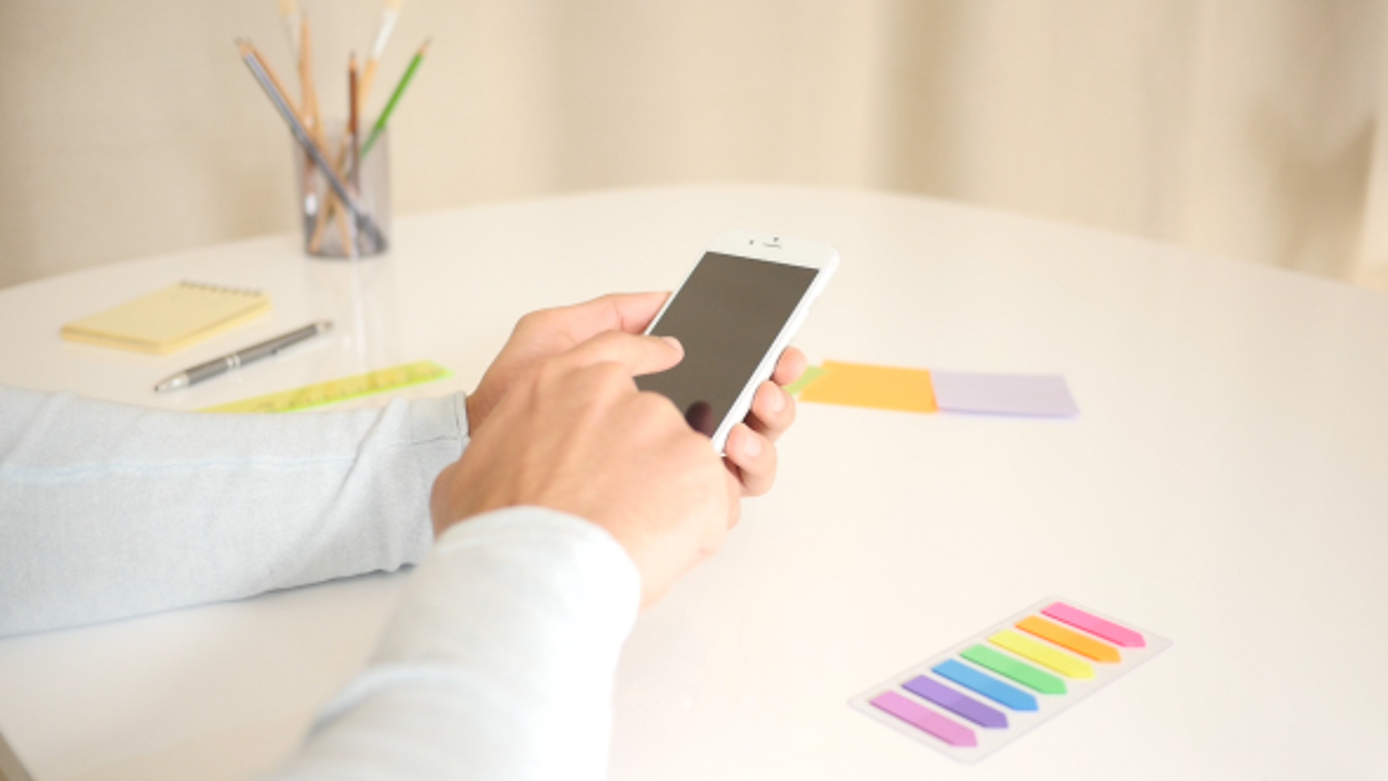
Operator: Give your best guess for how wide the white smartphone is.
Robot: roughly 5.6 cm
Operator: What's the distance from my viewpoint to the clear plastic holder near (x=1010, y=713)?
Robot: roughly 71.1 cm
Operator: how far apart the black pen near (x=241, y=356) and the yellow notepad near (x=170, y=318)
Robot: roughly 8.4 cm
